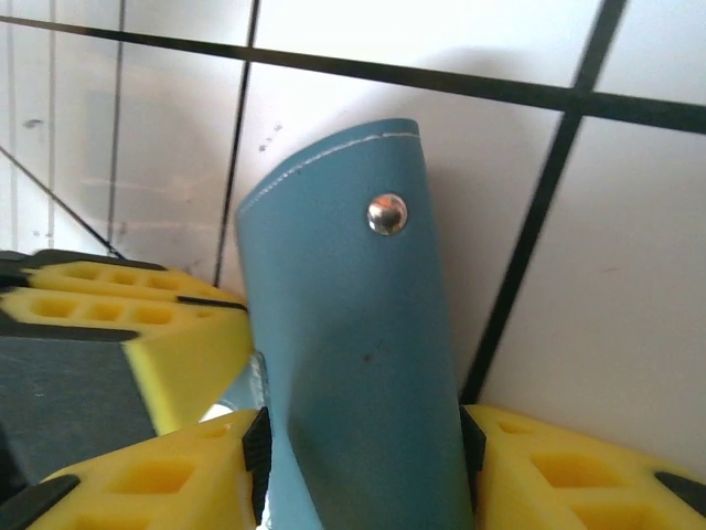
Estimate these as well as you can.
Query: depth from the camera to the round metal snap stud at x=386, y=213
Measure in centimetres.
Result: 7.5 centimetres.
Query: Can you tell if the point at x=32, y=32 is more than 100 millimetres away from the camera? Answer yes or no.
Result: Yes.
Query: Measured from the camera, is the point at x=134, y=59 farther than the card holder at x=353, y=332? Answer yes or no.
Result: Yes.
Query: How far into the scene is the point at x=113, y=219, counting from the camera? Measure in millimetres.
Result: 217 millimetres.
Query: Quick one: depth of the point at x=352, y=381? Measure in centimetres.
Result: 7.9 centimetres.
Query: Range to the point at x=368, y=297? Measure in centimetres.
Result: 7.7 centimetres.
